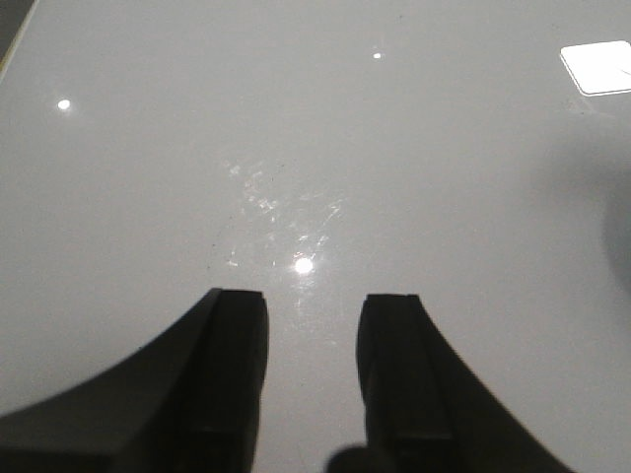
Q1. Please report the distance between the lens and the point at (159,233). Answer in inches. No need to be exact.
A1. roughly 16 in

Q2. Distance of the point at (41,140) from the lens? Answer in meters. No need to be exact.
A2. roughly 0.49 m

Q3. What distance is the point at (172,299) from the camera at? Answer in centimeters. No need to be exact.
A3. roughly 37 cm

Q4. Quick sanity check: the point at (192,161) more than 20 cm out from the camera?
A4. yes

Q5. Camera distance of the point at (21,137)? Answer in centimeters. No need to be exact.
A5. roughly 50 cm

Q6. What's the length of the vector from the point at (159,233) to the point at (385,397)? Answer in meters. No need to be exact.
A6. roughly 0.36 m

